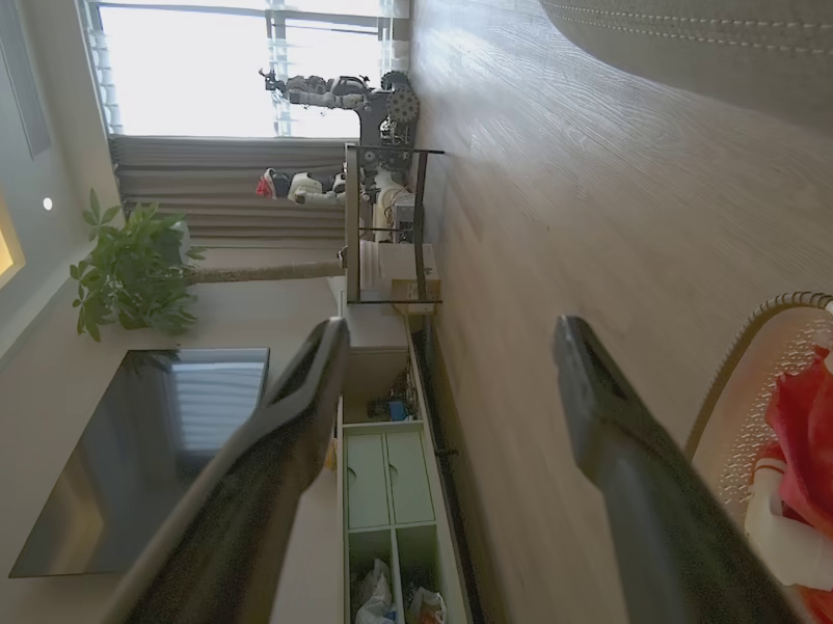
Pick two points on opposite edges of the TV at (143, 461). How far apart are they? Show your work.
Physical size ≈ 114.3 cm
Endpoints: (78, 574), (208, 349)
Size in pixels = √((208 - 78)² + (574 - 349)²) = 260 px
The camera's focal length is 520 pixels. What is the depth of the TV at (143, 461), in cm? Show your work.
Depth = focal length · physical size / size in pixels = 520 · 114.3 / 260 = 228.6 cm
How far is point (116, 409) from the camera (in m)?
2.491
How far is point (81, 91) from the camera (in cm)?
354.3
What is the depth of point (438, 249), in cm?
270.4
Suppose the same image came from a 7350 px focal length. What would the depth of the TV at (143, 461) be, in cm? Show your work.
Depth = focal length · physical size / size in pixels = 7350 · 114.3 / 260 = 3231.2 cm
